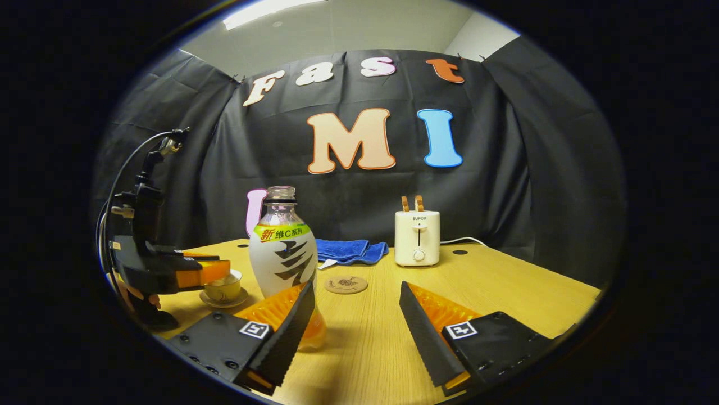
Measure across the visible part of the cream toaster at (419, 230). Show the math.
Real span ≈ 12.2 cm
Edge pixels: (394, 230), (440, 230)
Apparent span = 440 - 394 = 46 px
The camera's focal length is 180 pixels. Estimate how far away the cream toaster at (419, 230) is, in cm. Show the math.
Distance = focal length · real span / apparent span = 180 · 12.2 / 46 = 47.7 cm
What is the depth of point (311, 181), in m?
0.760
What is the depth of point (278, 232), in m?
0.144
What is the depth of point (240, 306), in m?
0.206
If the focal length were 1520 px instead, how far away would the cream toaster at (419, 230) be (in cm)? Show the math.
Distance = focal length · real span / apparent span = 1520 · 12.2 / 46 = 403.1 cm
